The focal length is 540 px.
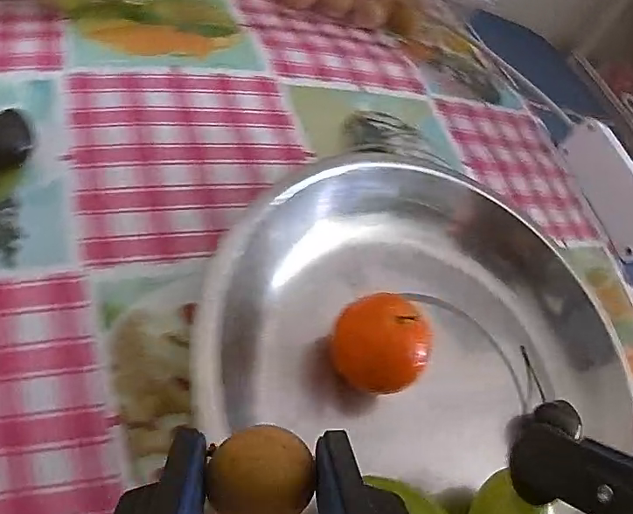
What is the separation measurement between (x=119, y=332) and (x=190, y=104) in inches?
5.52

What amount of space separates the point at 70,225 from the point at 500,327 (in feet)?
0.725

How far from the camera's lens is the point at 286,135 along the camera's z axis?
293 mm

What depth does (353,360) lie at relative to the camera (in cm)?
20.5

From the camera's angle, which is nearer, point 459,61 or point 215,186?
point 215,186

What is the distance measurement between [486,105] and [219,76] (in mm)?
225

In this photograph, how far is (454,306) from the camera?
0.273 m

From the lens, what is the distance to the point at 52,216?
0.208m

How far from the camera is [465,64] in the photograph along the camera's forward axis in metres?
0.447

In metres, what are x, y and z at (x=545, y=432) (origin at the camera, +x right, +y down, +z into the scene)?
(0.083, 0.060, 0.173)

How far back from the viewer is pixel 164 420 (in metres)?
0.182

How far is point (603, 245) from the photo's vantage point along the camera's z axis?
15.10 inches

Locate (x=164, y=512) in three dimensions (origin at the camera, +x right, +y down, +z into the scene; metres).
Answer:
(-0.024, 0.042, 0.078)

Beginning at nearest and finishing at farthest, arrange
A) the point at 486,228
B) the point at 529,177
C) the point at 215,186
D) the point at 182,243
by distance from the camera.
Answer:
the point at 182,243, the point at 215,186, the point at 486,228, the point at 529,177

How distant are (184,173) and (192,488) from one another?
0.604ft

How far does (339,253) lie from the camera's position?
256 millimetres

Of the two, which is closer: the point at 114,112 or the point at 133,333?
the point at 133,333

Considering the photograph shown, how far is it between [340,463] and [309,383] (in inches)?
4.53

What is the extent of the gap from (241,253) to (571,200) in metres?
0.309

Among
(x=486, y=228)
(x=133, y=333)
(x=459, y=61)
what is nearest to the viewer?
(x=133, y=333)

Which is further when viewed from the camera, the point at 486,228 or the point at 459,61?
the point at 459,61

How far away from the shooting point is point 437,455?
22.1 cm

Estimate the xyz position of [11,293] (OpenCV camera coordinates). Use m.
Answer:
(-0.116, 0.012, 0.182)
